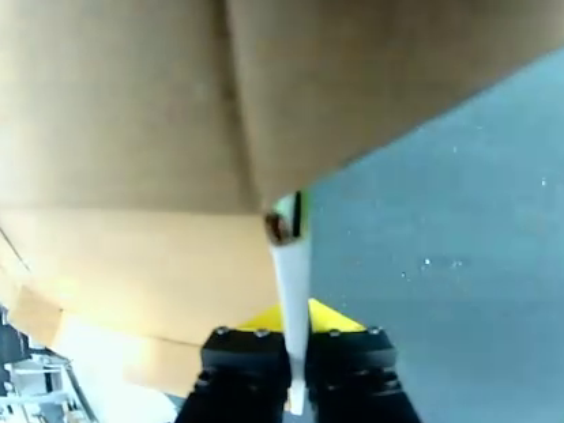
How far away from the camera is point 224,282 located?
0.116 m

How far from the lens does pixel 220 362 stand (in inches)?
2.73

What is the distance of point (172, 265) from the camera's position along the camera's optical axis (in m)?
0.113

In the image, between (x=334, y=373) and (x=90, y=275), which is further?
(x=90, y=275)

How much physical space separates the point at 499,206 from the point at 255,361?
0.585ft

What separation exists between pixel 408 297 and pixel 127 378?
197 mm

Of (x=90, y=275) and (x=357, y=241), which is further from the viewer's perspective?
(x=357, y=241)

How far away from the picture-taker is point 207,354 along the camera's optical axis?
70 mm

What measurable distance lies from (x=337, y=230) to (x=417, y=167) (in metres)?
0.075

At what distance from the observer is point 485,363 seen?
136mm

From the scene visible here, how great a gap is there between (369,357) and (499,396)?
0.167 m

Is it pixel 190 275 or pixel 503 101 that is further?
pixel 503 101

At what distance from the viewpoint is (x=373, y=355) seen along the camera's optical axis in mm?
68

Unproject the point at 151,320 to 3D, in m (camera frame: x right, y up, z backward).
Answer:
(-0.078, -0.066, -0.150)

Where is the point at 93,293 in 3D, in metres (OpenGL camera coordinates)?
(-0.115, -0.052, -0.142)

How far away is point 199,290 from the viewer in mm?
122

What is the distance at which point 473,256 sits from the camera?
0.156 m

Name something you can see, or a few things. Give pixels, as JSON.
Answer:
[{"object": "cardboard", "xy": [181, 46]}]
